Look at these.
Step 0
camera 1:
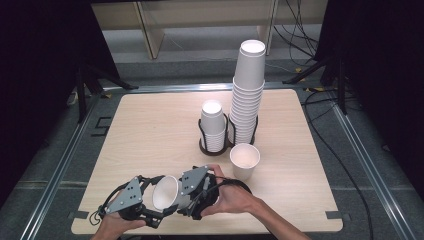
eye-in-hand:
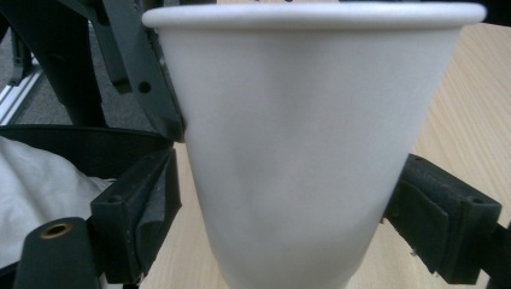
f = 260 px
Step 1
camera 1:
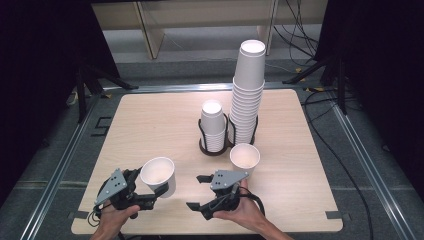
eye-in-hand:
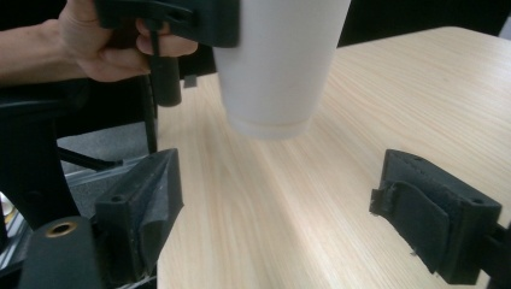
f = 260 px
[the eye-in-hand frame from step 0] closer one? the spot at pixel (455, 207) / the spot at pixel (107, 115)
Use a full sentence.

The spot at pixel (455, 207) and the spot at pixel (107, 115) differ in depth, and the closer of them is the spot at pixel (455, 207).

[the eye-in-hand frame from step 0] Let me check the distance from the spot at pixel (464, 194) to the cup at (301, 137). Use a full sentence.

The distance from the spot at pixel (464, 194) to the cup at (301, 137) is 4.8 centimeters.

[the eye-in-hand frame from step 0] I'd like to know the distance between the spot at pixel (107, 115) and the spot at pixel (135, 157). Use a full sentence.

The spot at pixel (107, 115) and the spot at pixel (135, 157) sit about 60.7 centimeters from each other.

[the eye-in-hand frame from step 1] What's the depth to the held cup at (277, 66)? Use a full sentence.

From the lens, the held cup at (277, 66) is about 13.7 centimeters away.

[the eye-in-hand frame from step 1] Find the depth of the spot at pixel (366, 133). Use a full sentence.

By my estimate, the spot at pixel (366, 133) is 28.0 centimeters from the camera.

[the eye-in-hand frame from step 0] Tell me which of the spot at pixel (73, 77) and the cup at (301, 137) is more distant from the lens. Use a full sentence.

Between the spot at pixel (73, 77) and the cup at (301, 137), the greater distance from the camera belongs to the spot at pixel (73, 77).

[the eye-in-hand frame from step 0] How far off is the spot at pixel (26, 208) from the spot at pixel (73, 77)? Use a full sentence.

As the crow flies, the spot at pixel (73, 77) to the spot at pixel (26, 208) is 20.5 centimeters.

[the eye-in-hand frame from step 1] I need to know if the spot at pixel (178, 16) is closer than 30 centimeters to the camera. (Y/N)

Y

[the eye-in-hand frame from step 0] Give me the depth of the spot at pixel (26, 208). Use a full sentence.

Along the camera's viewing axis, the spot at pixel (26, 208) is 22.5 centimeters out.

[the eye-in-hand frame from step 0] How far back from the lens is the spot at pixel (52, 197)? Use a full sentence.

From where the picture was taken, the spot at pixel (52, 197) is about 25.4 centimeters away.

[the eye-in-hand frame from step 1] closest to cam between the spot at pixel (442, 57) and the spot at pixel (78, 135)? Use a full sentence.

Of the spot at pixel (442, 57) and the spot at pixel (78, 135), the one in front from the camera's view is the spot at pixel (442, 57).

